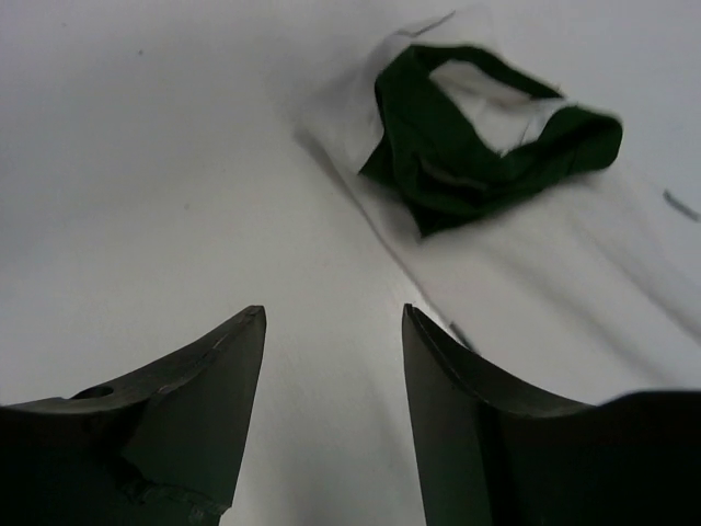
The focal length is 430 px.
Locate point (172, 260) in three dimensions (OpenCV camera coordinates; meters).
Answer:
(-0.150, -0.008, 0.361)

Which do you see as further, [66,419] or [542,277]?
[542,277]

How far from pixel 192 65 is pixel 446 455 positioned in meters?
0.453

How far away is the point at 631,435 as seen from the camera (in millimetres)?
36

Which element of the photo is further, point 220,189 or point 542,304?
point 220,189

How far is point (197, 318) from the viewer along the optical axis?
1.117 ft

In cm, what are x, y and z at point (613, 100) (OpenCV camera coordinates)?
(20.9, -13.5, 33.8)

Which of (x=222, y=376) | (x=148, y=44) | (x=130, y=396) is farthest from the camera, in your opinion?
(x=148, y=44)

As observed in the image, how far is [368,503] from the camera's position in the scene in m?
0.279

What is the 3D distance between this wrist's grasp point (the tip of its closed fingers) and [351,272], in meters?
0.181

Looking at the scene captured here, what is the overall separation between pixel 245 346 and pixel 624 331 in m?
0.266

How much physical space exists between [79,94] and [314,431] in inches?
16.34

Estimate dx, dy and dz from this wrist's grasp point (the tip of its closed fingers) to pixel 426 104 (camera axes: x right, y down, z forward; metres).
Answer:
(0.052, -0.116, 0.109)

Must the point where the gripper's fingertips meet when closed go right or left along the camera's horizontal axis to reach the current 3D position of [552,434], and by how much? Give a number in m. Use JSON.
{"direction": "right", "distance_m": 0.027}

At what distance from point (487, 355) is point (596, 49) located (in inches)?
10.76

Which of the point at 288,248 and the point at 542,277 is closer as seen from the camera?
the point at 542,277

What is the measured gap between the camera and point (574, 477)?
0.147 ft

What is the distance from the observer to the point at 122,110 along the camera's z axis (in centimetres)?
42.3

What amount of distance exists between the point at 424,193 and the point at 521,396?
0.224 meters

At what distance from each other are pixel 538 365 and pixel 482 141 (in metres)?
0.151

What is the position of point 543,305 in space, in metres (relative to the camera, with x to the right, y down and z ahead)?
(0.134, 0.025, 0.297)

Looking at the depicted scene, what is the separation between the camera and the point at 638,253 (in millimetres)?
298

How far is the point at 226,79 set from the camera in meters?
0.413

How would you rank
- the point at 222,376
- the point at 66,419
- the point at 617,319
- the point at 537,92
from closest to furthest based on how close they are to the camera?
the point at 66,419, the point at 222,376, the point at 617,319, the point at 537,92

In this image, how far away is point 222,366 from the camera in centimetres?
10.3

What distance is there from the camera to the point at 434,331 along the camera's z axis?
4.68 inches

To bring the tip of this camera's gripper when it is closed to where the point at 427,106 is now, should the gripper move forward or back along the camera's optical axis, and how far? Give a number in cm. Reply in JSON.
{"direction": "forward", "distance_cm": 10.9}
